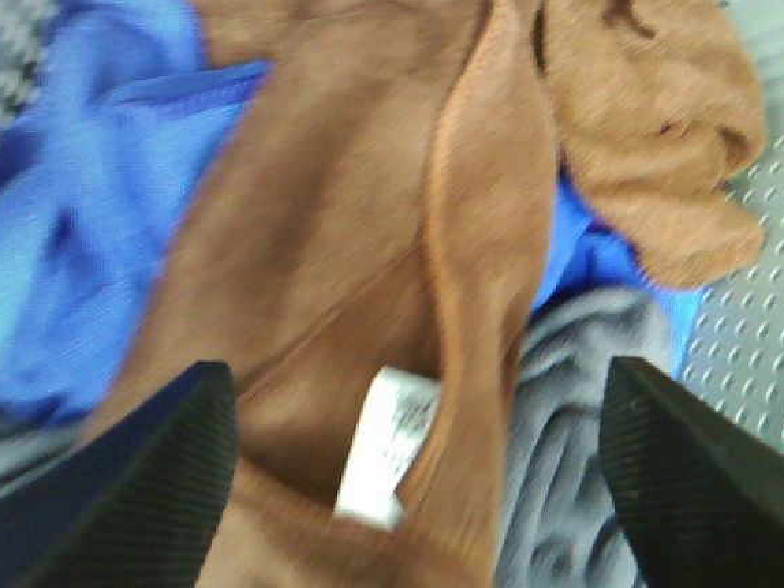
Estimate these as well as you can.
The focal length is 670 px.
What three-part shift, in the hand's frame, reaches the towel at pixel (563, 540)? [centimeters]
right 4.5; down 8.9; forward 5.7
